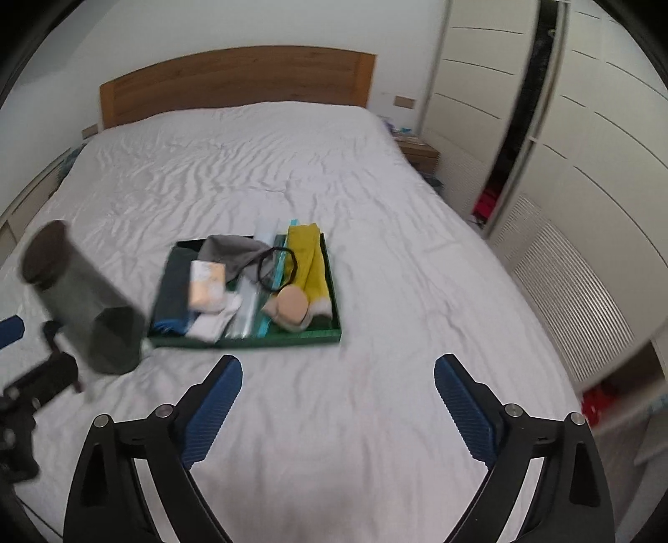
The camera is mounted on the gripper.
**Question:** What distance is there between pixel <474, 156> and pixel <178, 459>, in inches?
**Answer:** roughly 64.4 inches

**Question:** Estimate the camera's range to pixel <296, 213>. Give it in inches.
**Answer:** roughly 21.5 inches

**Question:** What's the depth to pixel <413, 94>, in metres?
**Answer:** roughly 1.398 metres

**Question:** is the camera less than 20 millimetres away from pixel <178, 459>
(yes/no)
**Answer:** no

